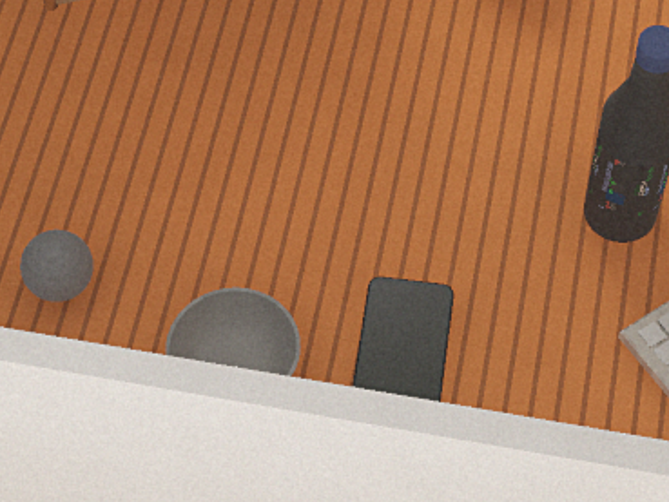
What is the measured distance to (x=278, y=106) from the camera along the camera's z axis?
148.3cm

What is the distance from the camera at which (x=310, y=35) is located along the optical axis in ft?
4.983

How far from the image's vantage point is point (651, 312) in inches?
53.68

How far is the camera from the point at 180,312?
1.355 m

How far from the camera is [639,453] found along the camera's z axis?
94.2cm

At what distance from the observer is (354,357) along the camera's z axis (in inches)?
53.69

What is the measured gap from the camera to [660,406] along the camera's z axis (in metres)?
1.338
